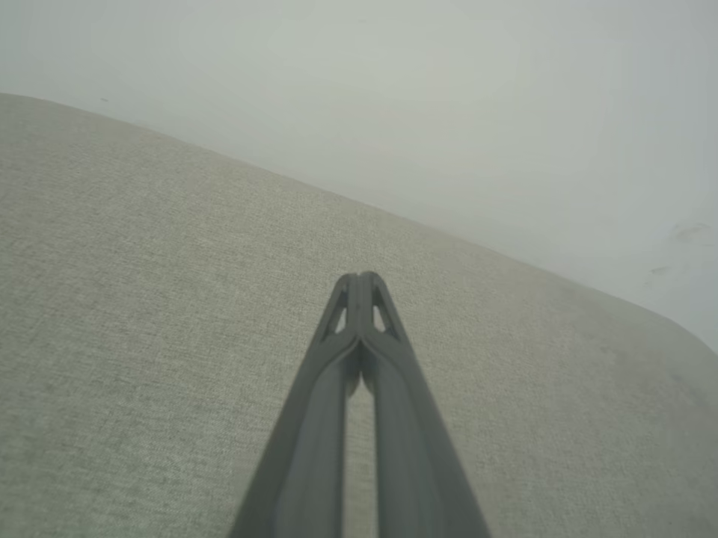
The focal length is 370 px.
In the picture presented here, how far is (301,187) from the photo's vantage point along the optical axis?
441 millimetres

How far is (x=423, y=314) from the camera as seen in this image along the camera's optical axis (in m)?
0.31

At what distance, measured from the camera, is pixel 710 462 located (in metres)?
0.30

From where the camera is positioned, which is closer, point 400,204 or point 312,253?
point 312,253

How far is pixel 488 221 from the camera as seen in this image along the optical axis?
2.285ft

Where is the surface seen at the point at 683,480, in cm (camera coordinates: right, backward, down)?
(25.7, -27.1, 16.9)

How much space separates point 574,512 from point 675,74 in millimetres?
690

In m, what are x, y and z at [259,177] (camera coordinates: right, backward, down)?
(-0.113, -0.420, -0.105)

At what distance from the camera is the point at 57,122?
362mm

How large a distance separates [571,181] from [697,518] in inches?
21.72

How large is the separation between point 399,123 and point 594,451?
515 mm

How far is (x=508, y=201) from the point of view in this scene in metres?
0.67

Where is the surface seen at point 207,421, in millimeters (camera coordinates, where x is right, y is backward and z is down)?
(-74, -185, 75)

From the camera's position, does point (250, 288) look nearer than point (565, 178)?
Yes

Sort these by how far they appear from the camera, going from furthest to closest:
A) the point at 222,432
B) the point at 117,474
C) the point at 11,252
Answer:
the point at 11,252 → the point at 222,432 → the point at 117,474

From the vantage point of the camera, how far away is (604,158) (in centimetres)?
62.5

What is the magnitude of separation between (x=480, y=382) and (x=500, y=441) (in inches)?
1.76

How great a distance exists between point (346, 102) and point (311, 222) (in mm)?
304

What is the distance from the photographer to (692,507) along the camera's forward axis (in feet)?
0.84

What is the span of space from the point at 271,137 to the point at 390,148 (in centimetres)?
20.1

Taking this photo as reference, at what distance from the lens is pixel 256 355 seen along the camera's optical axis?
0.731 ft

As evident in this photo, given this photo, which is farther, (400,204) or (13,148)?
(400,204)

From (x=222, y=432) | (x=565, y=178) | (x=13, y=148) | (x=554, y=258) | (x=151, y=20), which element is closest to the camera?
(x=222, y=432)
